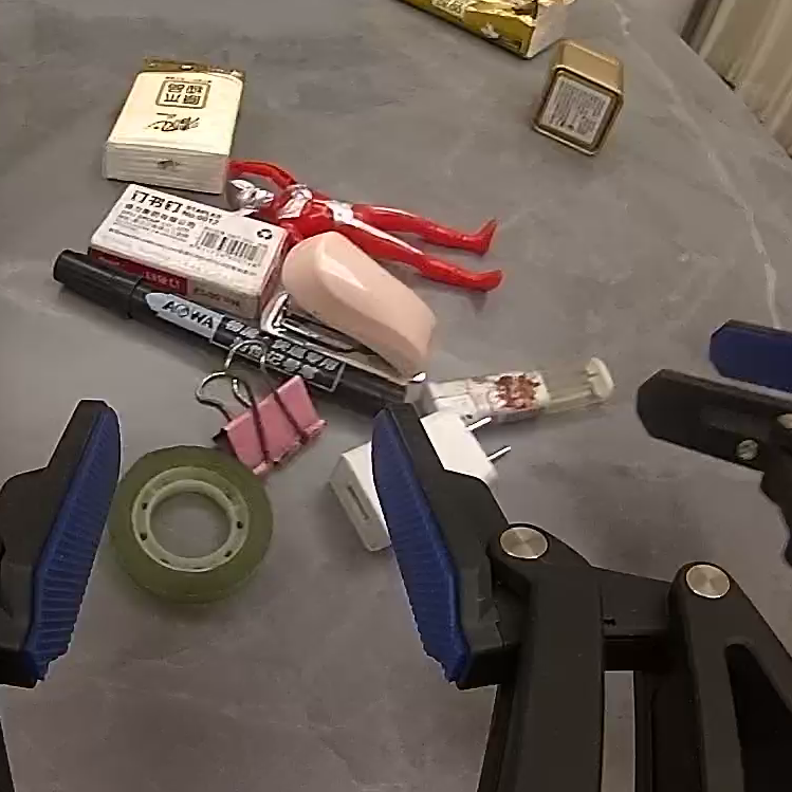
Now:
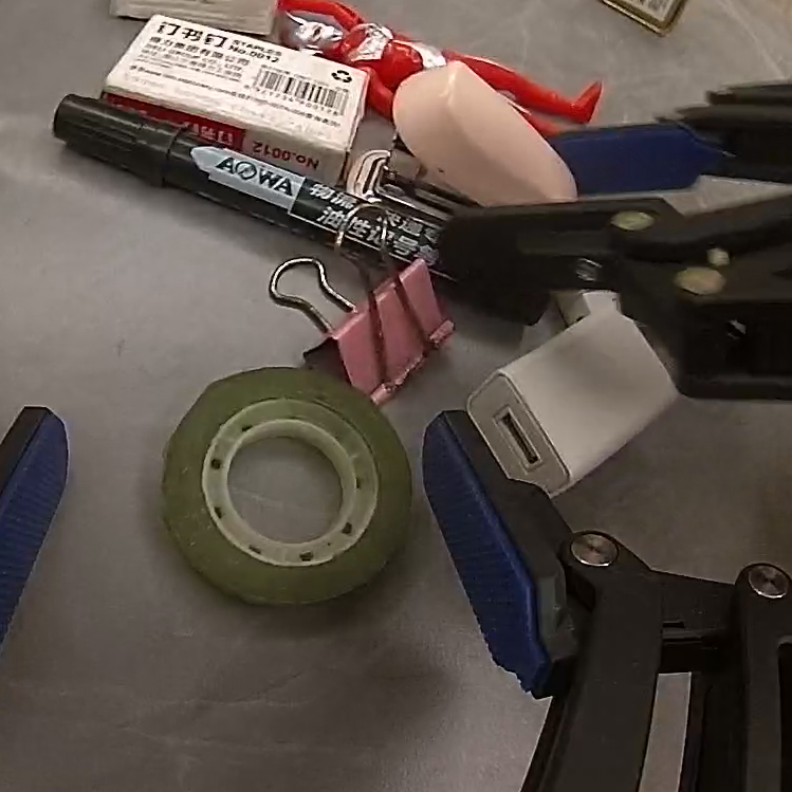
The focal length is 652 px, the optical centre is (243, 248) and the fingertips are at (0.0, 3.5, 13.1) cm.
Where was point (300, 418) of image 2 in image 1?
[202, 480]
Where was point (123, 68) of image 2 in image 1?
[103, 230]
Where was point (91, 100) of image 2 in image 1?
[80, 255]
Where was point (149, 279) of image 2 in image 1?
[116, 384]
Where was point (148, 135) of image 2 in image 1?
[118, 283]
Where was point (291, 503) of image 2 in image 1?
[192, 535]
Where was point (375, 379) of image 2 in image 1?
[258, 457]
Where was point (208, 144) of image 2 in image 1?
[159, 290]
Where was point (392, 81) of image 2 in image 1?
[308, 234]
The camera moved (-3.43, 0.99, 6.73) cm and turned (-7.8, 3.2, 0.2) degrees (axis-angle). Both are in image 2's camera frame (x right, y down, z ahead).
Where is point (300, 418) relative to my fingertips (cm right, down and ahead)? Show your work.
Same point in image 1: (202, 480)
Lens distortion: small
Corrected for the turn = (202, 480) rotated by (7.8, -3.2, -0.2) degrees = (168, 385)
Parallax in x = 168 - 300 = -132 px
Pixels from centre = 168 - 243 = -75 px
Depth = (focal length * move right - pixels from centre * move ahead) / parallax = (652 * (-3.43) - (-75) * 6.73) / (-132) = (-2236.36 - (-504.75)) / (-132) = -1731.61 / (-132) = 13.1 cm
Right of the camera = (x - centre x) * depth / focal length = (300 - 243) * 13.1 / 652 = 1.1 cm
Down from the camera = (y - centre y) * depth / focal length = (418 - 248) * 13.1 / 652 = 3.4 cm
From the fingertips = (right, down, depth) - fingertips = (1.1, 3.4, 13.1) - (0.0, 3.5, 13.1) = (1.1, -0.1, 0.0) cm
Would closing now pinch that exact spot? yes
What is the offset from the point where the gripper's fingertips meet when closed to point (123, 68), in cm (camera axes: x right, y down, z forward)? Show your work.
Same point in image 1: (103, 230)
Lens distortion: too large to triangulate
Depth by eye ≈ 17.2 cm
Right of the camera ≈ -3.3 cm
Down from the camera ≈ -5.0 cm
From the fingertips = (right, down, depth) - fingertips = (-3.3, -5.0, 17.2) - (0.0, 3.5, 13.1) = (-3.3, -8.5, 4.1) cm
Would closing now pinch that exact spot? no
